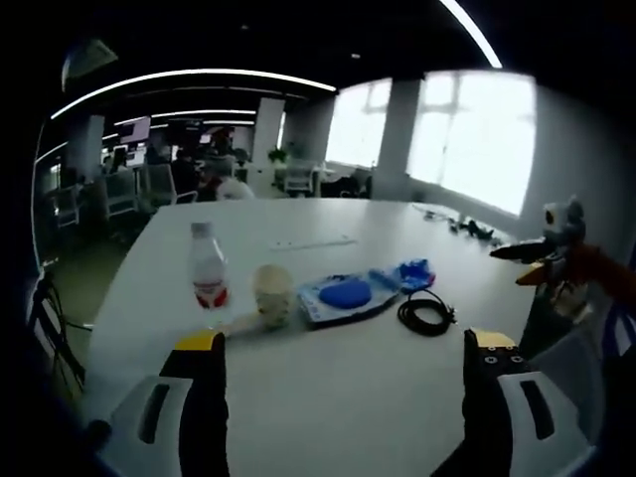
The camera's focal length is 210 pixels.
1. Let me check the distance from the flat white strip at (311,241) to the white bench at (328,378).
441 millimeters
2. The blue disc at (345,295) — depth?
393 millimeters
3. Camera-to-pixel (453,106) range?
2019 millimeters
